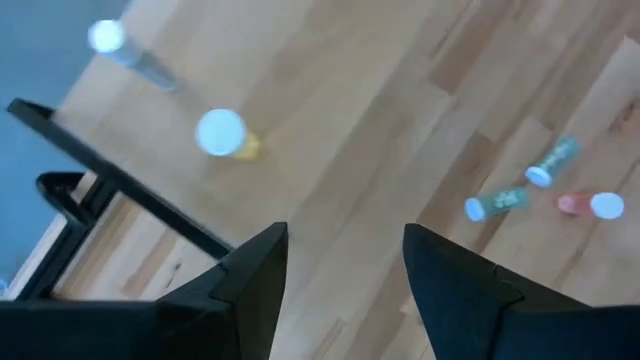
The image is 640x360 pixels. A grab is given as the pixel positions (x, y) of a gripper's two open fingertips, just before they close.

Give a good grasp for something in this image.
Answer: [[477, 187], [491, 225]]

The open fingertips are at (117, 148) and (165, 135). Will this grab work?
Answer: No

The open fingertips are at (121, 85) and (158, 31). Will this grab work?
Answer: Yes

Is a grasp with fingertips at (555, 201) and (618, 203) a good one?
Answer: Yes

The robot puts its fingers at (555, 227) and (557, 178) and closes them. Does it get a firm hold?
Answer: No

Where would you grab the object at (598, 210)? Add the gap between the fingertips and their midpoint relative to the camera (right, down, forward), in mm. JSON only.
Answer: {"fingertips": [[589, 236], [594, 173]], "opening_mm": 69, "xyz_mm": [293, 24, 348]}

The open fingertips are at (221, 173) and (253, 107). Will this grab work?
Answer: Yes

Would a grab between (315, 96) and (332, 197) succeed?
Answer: No

